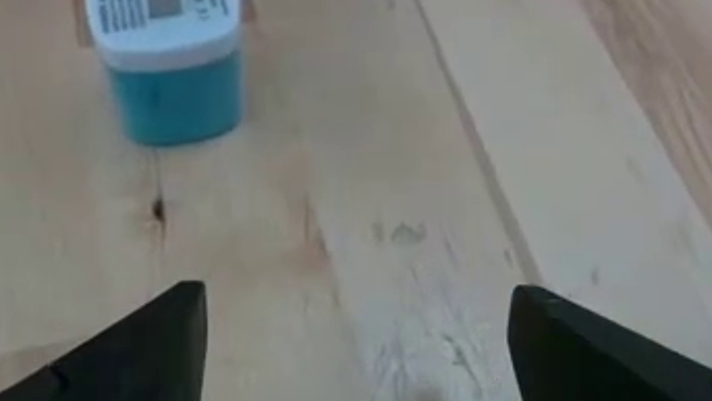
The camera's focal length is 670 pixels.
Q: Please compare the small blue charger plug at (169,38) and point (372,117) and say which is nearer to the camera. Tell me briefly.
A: The small blue charger plug at (169,38) is closer to the camera.
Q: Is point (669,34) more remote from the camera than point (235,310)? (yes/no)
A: Yes.
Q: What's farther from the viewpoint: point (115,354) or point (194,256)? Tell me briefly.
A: Point (194,256).
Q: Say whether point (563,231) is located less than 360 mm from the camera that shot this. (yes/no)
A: Yes.
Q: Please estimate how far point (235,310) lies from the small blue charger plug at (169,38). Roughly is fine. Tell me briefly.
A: About 56 mm, straight-line.
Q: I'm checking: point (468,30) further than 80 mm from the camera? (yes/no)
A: Yes.
